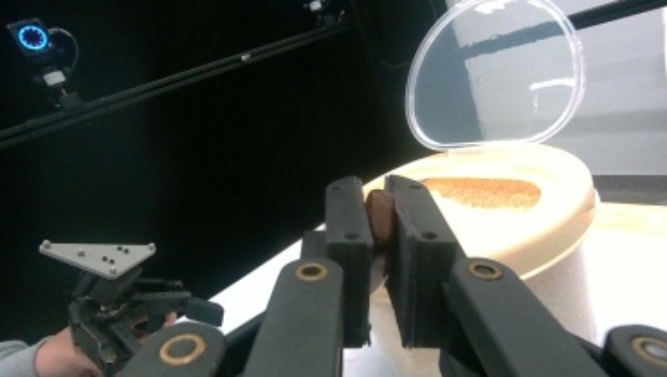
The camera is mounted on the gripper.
Between the spoon handle located at column 377, row 217 and the container located at column 534, row 233, the one lying at greater depth is the container.
The spot at column 139, row 45 has a depth from the camera of 43.2 inches.
The spot at column 110, row 141 appears at a camera distance of 41.9 inches.
Looking through the camera, the spot at column 310, row 219 is about 57.8 inches away.
The straight-line distance between the spoon handle located at column 377, row 217 and the container located at column 534, row 233 is 6.0 inches.
